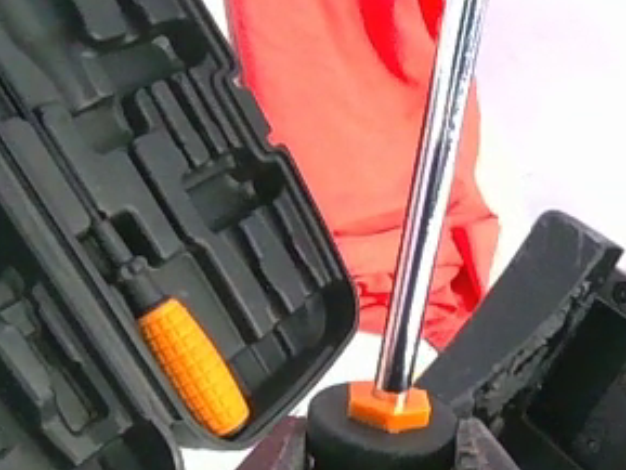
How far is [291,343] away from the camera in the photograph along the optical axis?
0.430 m

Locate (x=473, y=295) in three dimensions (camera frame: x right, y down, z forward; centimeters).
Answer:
(10.8, 4.1, 56.0)

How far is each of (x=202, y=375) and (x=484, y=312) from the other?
0.189 meters

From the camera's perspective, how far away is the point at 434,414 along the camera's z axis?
13.5 cm

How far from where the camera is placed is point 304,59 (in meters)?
0.517

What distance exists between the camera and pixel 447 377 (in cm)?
19.1

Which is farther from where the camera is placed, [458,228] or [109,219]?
[458,228]

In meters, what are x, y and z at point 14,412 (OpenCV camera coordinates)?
(-0.111, 0.067, 0.320)

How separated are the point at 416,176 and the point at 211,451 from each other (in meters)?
0.270

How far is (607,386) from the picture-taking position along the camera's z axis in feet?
0.641

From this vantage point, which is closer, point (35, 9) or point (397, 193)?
point (35, 9)

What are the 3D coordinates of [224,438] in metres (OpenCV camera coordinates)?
(-0.039, 0.089, 0.367)

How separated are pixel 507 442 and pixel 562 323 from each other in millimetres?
35

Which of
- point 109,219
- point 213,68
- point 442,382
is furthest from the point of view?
point 213,68

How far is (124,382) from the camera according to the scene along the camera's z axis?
13.20 inches

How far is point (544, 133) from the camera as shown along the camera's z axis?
2.388 ft

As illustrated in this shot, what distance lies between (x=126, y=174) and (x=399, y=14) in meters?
0.259

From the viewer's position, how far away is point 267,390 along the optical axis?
405 mm

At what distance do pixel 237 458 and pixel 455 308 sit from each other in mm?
204

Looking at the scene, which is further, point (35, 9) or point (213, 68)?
point (213, 68)

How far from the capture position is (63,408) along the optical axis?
12.90 inches

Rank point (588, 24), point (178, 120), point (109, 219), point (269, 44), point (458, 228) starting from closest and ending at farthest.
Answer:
point (109, 219) < point (178, 120) < point (269, 44) < point (458, 228) < point (588, 24)

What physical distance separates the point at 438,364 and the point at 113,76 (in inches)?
10.61
